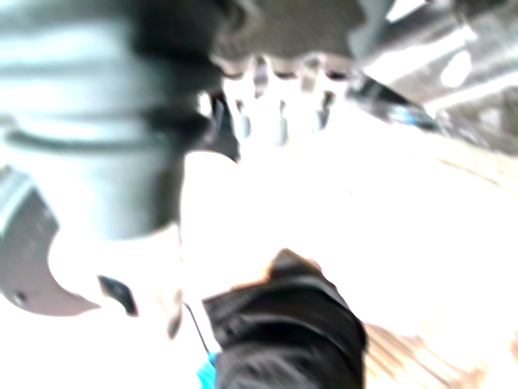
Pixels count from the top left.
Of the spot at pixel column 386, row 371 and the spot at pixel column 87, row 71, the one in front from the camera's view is the spot at pixel column 87, row 71.
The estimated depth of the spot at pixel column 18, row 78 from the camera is 43 mm.
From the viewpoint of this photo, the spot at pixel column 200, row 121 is 61 mm away.
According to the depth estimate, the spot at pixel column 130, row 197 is 61 mm from the camera.
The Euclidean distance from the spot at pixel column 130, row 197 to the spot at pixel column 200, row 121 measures 25 mm.
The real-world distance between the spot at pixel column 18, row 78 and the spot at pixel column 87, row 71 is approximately 12 mm.
